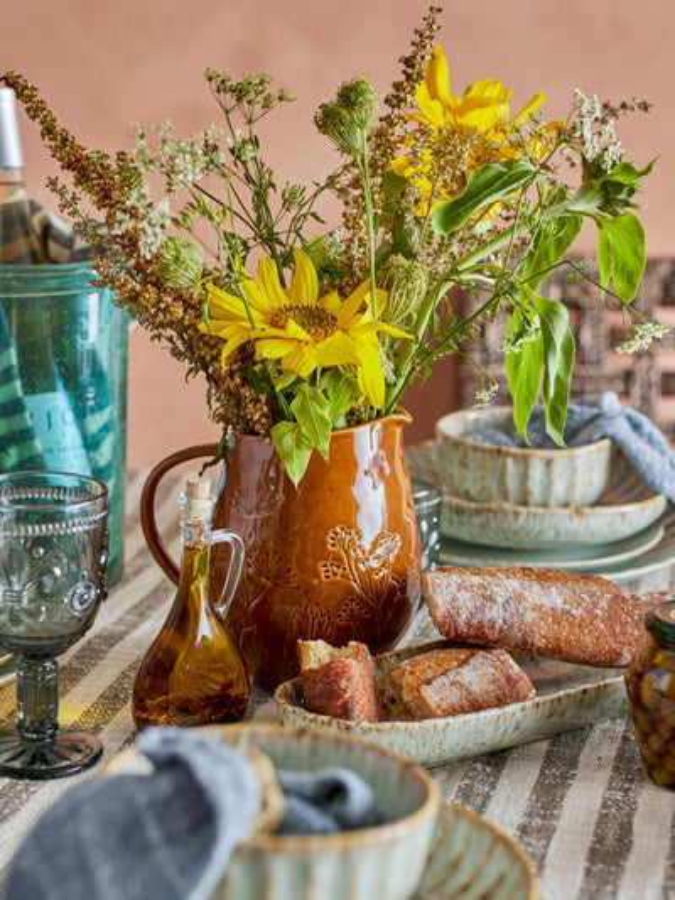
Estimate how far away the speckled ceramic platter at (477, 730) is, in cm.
85.7
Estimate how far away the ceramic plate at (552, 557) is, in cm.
131.6
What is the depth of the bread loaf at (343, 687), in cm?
84.3
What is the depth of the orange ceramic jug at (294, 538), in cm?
96.1
